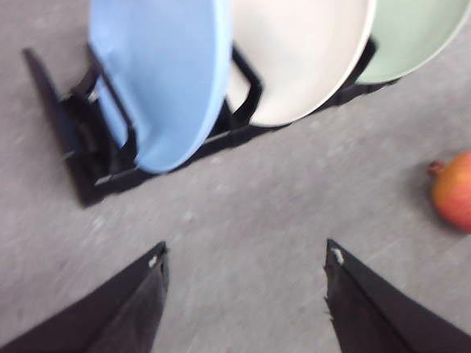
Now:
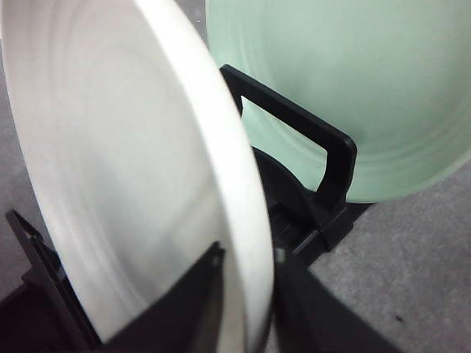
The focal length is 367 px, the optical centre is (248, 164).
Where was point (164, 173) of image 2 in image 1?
[307, 20]
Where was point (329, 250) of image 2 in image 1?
[337, 105]
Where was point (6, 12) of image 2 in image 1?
out of view
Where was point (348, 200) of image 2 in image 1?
[357, 80]
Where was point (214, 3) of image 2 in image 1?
out of view
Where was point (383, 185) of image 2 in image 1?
[377, 76]
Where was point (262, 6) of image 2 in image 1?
out of view
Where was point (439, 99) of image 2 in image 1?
[416, 41]
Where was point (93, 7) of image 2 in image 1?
out of view
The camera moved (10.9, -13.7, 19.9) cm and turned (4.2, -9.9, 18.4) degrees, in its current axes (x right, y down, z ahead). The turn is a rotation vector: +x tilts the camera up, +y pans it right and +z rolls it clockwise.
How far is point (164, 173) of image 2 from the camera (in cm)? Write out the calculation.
In image 1: (307, 20)
Lens distortion: small
With the camera's turn undone = (307, 20) rotated by (-4.2, 9.9, -18.4) degrees = (325, 25)
Shift in x = 325 - 164 = 161 px
Pixels from centre = 325 - 248 = 77 px
Depth = (focal length × move right - pixels from centre × move ahead) / shift = (367 × 10.9 - 77 × 19.9) / 161 = (4000.3 - 1532.3) / 161 = 2468 / 161 = 15.3 cm
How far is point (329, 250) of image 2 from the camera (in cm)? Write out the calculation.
In image 1: (337, 105)
Lens distortion: small
With the camera's turn undone = (337, 105) rotated by (-4.2, 9.9, -18.4) degrees = (385, 93)
Shift in y = 93 - 250 = -157 px
Pixels from centre = 93 - 164 = -71 px
Depth = (focal length × move down - pixels from centre × move ahead) / shift = (367 × (-13.7) - (-71) × 19.9) / (-157) = (-5027.9 - (-1412.9)) / (-157) = -3615 / (-157) = 23.0 cm
